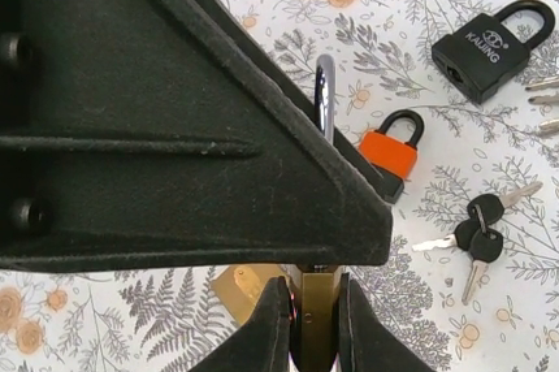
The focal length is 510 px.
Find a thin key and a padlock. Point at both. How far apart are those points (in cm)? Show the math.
Thin key: at (492, 203), depth ≈ 35.7 cm
Padlock: at (482, 56), depth ≈ 36.7 cm
Gap in the image plane ≈ 10.6 cm
Depth gap = 36.7 − 35.7 = 1.0 cm
Distance = √(gap in the image plane² + depth gap²) = √(10.6² + 1.0²) = 10.6 cm
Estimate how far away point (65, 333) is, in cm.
43.0
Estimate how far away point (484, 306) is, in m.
0.35
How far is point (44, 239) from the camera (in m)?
0.10
